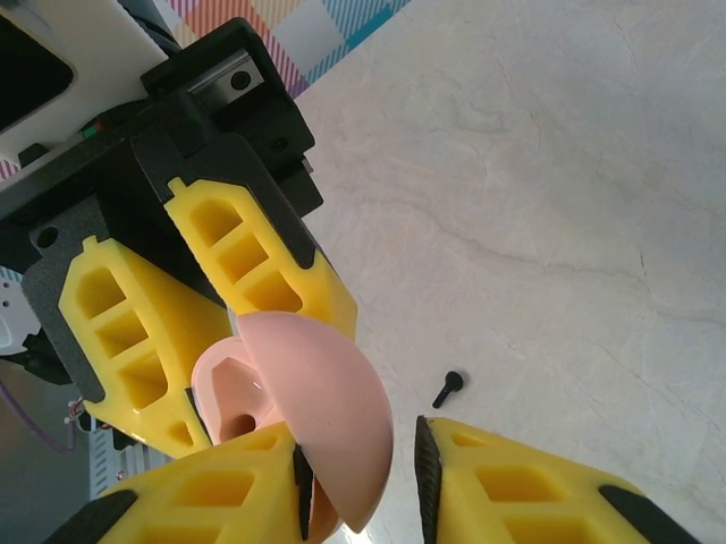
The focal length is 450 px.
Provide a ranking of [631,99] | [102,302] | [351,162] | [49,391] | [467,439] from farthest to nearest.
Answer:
[49,391] → [351,162] → [631,99] → [102,302] → [467,439]

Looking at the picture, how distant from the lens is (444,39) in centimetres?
57.2

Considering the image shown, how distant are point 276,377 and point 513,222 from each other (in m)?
0.361

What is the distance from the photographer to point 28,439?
0.600m

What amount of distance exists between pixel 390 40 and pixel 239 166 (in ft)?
1.997

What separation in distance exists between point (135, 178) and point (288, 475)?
93 millimetres

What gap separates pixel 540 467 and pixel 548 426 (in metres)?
0.277

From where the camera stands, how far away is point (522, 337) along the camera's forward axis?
0.348 metres

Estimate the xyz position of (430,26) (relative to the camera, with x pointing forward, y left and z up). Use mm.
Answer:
(597, -98, 334)

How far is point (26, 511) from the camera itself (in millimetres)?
535

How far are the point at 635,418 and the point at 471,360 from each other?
11.7 cm

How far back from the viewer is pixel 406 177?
489 mm

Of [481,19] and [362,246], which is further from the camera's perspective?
[481,19]

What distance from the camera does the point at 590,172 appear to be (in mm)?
385

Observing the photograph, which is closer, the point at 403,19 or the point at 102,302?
the point at 102,302

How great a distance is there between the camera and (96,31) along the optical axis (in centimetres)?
10.8

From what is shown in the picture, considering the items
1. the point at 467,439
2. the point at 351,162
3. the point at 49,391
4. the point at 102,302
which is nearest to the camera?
the point at 467,439

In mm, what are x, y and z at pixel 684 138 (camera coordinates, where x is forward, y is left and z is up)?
(359, -266, 110)

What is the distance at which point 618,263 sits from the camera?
339 mm

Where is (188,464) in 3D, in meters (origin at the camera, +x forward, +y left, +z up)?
(0.070, 0.027, -0.030)

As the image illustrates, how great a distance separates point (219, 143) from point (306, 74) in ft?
2.241

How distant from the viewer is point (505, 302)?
0.369 metres

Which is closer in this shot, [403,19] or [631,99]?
[631,99]
